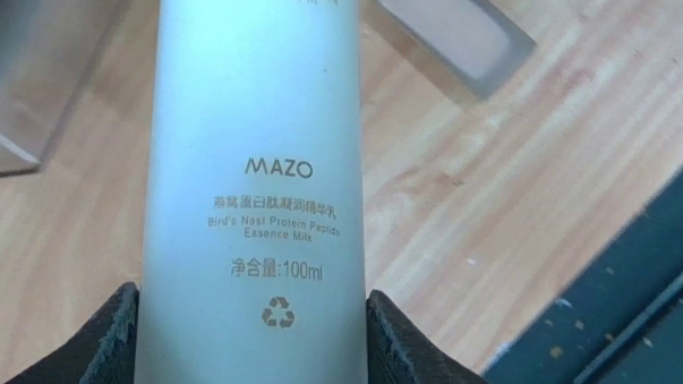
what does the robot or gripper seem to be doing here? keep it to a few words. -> gripping a skincare bottle
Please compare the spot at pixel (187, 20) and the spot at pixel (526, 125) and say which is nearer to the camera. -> the spot at pixel (187, 20)
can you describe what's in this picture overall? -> a pale blue-white mazo container with gold lettering is held between two dark, ridged gripper fingers. behind it is a light wood-grain surface with a couple of greyish or clear objects near the top. a dark, speckled edge runs along the lower right.
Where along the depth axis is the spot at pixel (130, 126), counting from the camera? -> 37.7 cm
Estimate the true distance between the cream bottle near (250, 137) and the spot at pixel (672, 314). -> 26.9 cm
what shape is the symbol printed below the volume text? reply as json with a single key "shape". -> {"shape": "triangle of three arrows"}
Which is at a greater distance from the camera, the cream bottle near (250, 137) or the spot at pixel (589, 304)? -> the spot at pixel (589, 304)
